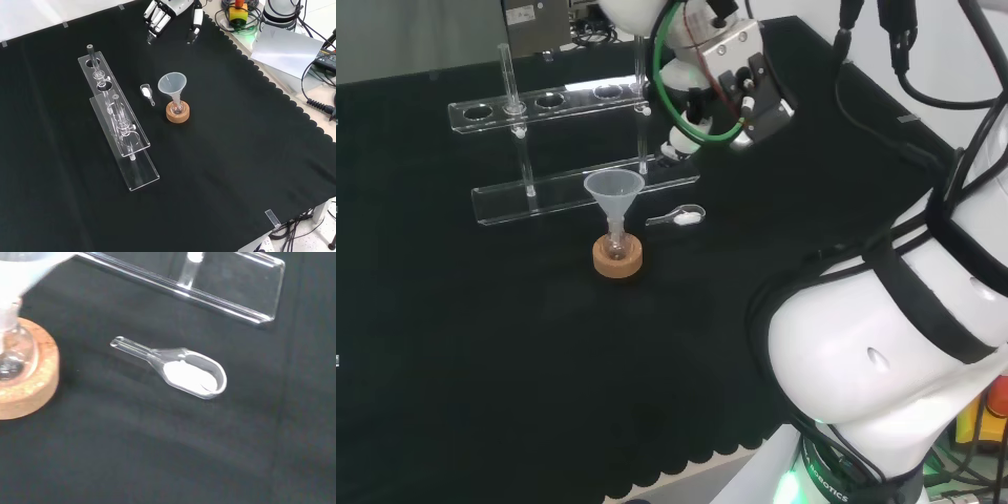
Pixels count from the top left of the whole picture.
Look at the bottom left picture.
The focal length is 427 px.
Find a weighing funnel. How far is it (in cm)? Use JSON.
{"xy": [178, 366], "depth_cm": 38.1}
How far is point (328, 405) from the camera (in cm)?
40.8
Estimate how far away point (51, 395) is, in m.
0.344
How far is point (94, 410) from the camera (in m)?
0.349
